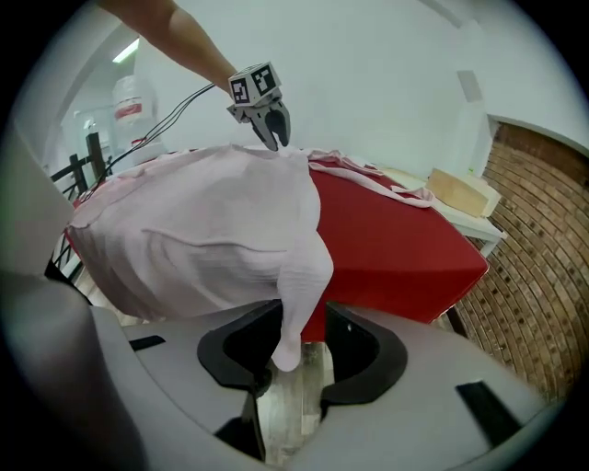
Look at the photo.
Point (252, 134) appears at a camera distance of 65.6 centimetres.
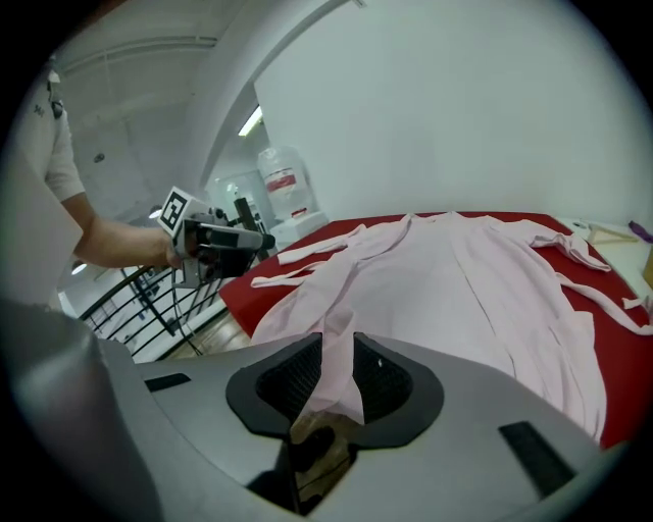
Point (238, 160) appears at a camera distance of 316.5 centimetres.
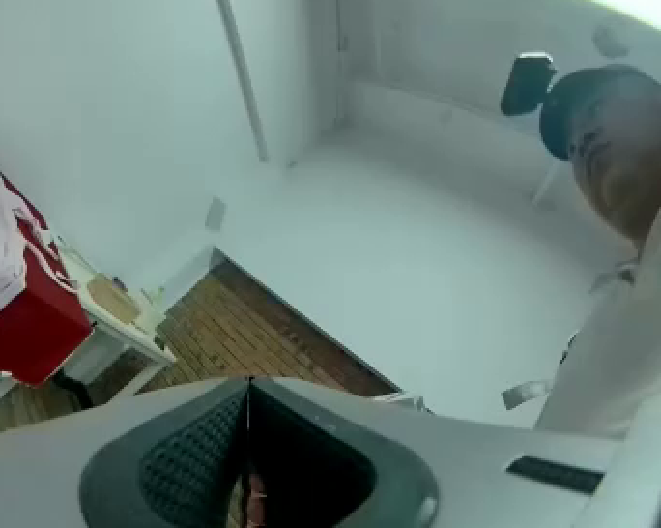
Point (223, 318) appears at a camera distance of 171.6 centimetres.
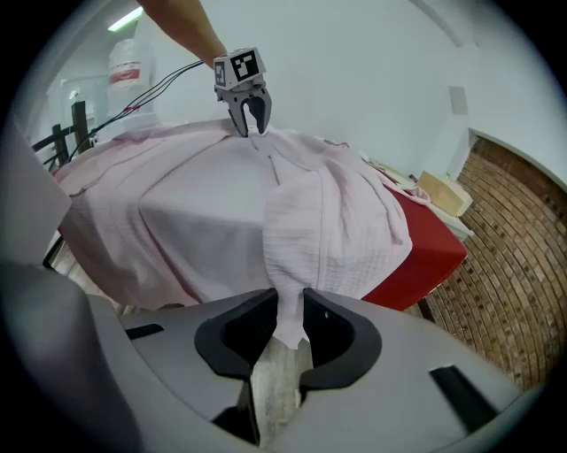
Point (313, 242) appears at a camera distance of 9.9 centimetres.
